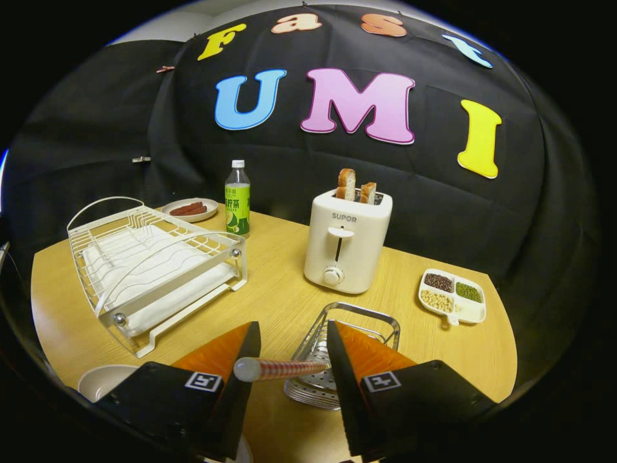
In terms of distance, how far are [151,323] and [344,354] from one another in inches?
9.82

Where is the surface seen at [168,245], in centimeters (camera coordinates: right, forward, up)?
(-31.0, 39.3, -3.4)

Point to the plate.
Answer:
(104, 380)

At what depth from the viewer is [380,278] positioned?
377mm

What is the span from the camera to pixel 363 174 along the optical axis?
58.2 cm

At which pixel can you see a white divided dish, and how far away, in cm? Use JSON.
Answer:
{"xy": [453, 296], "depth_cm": 29.7}

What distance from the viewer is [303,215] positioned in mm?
691

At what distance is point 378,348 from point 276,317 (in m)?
0.199

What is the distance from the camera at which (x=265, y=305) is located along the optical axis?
0.940 feet

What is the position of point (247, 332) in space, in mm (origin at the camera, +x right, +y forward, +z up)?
(-38, 114, -73)

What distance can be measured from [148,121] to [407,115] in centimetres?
115.2

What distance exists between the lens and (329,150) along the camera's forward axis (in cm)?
58.7

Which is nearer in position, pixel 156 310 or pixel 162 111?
pixel 156 310

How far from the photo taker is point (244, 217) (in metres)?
0.465

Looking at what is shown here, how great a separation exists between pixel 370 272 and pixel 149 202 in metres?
1.124

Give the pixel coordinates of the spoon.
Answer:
(279, 370)

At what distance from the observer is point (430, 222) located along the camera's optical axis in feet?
1.851

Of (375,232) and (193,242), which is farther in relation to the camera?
(193,242)

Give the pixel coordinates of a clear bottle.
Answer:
[237, 199]

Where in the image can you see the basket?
[315, 392]

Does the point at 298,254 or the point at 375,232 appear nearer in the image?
the point at 375,232

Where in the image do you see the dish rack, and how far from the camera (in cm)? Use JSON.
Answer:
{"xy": [155, 267], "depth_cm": 31.5}

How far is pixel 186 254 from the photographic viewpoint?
0.376 meters
